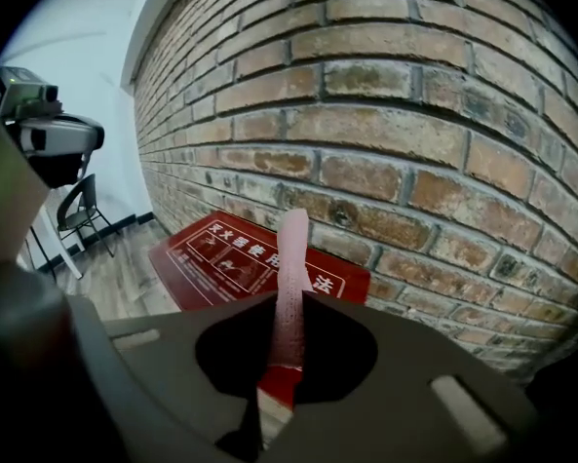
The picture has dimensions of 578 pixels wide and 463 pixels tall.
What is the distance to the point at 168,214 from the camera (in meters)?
0.86

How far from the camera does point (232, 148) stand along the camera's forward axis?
0.876ft

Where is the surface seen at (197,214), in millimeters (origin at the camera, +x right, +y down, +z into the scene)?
(-354, -60, 514)

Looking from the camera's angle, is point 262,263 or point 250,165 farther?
point 250,165

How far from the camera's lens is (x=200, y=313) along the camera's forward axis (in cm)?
5.7

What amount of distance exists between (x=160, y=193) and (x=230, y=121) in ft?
3.09

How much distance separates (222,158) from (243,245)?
0.683 ft

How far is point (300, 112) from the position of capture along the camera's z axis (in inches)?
6.63

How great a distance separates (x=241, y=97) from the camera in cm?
20.1

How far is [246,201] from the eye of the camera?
315 mm

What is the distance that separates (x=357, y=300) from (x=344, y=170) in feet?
0.56

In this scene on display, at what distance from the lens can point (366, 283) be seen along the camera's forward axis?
0.615ft

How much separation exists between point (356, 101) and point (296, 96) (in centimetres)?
8.4

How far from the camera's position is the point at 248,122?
219mm

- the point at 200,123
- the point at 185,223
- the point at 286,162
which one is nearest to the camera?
the point at 286,162

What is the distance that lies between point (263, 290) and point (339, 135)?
0.726ft

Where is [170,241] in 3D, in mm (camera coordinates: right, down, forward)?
(-241, 23, 253)

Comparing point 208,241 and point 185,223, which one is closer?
point 208,241

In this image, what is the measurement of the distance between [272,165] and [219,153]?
16.0cm

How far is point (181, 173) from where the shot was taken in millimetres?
460

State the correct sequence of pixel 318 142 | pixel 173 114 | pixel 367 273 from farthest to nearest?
pixel 173 114
pixel 367 273
pixel 318 142

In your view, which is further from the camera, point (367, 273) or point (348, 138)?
point (367, 273)

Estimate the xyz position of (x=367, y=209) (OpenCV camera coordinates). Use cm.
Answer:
(10.8, -3.0, 18.4)
